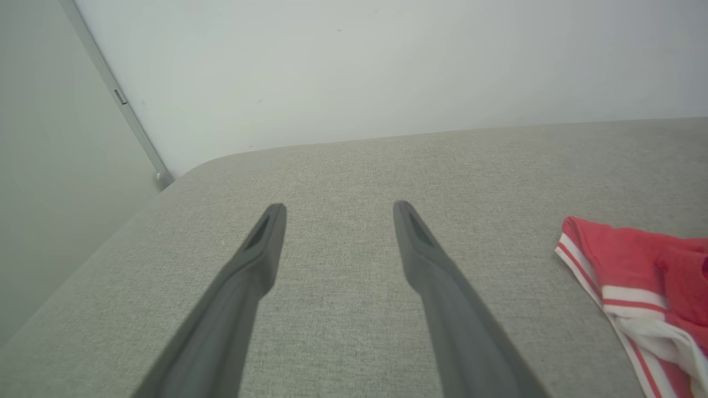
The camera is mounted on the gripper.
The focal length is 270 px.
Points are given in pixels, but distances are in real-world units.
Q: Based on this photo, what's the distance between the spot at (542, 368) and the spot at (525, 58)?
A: roughly 0.569 meters
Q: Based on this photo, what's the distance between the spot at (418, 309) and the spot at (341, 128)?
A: roughly 0.523 meters
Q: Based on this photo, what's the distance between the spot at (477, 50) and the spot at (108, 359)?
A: roughly 0.679 meters
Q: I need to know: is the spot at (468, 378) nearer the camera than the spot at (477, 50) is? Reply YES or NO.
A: YES
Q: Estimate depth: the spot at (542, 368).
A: roughly 0.151 meters
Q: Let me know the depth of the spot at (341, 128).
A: roughly 0.650 meters
